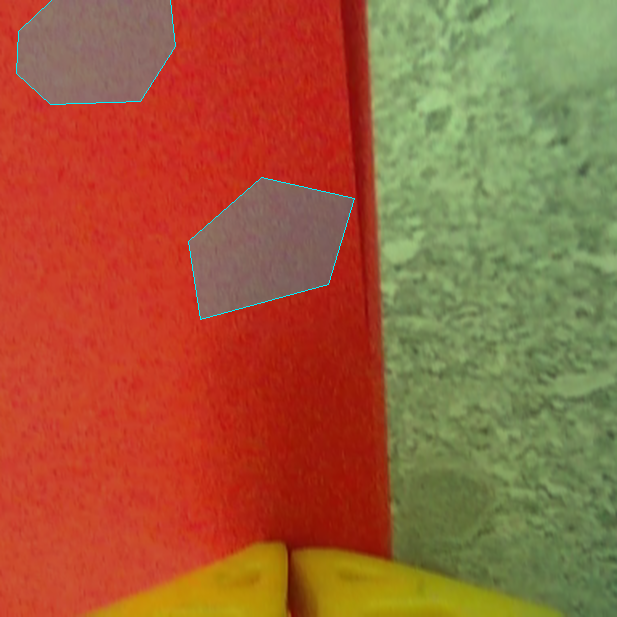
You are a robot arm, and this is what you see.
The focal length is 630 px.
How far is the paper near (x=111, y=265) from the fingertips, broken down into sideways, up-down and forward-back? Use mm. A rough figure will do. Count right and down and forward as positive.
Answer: -26, -45, 6
